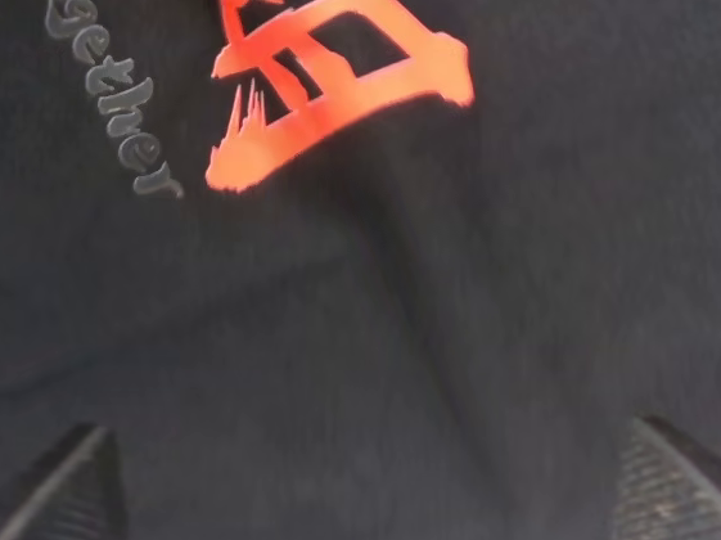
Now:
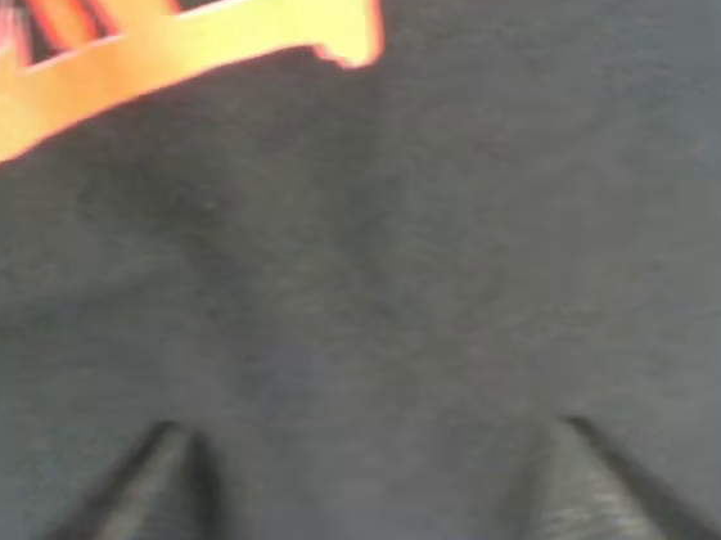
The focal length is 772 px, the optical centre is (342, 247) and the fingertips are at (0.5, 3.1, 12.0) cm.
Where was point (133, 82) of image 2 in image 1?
[330, 123]
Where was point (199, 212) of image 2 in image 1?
[373, 204]
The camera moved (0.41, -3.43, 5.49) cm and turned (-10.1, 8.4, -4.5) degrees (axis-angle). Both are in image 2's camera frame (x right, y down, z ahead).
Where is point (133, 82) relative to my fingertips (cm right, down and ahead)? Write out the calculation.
Match in image 1: (330, 123)
Lens distortion: small
With the camera's turn undone = (330, 123) rotated by (10.1, -8.4, 4.5) degrees = (228, -30)
Shift in y = -30 - 82 = -112 px
Pixels from centre = -30 - 247 = -277 px
Depth = (focal length * move down - pixels from centre * move ahead) / shift = (772 * (-3.43) - (-277) * 5.49) / (-112) = (-2647.96 - (-1520.73)) / (-112) = -1127.23 / (-112) = 10.1 cm
Right of the camera = (x - centre x) * depth / focal length = (133 - 342) * 10.1 / 772 = -2.7 cm
Down from the camera = (y - centre y) * depth / focal length = (82 - 247) * 10.1 / 772 = -2.2 cm
Offset = (right, down, depth) - fingertips = (-2.7, -2.2, 10.1) - (0.5, 3.1, 12.0) = (-3.2, -5.3, -1.9) cm
Would the fingertips close on that exact spot? no
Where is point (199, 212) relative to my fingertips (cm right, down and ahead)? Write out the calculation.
Match in image 1: (373, 204)
Lens distortion: small
With the camera's turn undone = (373, 204) rotated by (10.1, -8.4, 4.5) degrees = (268, 62)
Shift in y = 62 - 212 = -150 px
Pixels from centre = 62 - 247 = -185 px
Depth = (focal length * move down - pixels from centre * move ahead) / shift = (772 * (-3.43) - (-185) * 5.49) / (-150) = (-2647.96 - (-1015.65)) / (-150) = -1632.31 / (-150) = 10.9 cm
Right of the camera = (x - centre x) * depth / focal length = (199 - 342) * 10.9 / 772 = -2.0 cm
Down from the camera = (y - centre y) * depth / focal length = (212 - 247) * 10.9 / 772 = -0.5 cm
Offset = (right, down, depth) - fingertips = (-2.0, -0.5, 10.9) - (0.5, 3.1, 12.0) = (-2.5, -3.6, -1.1) cm
Would the fingertips close on that exact spot? no
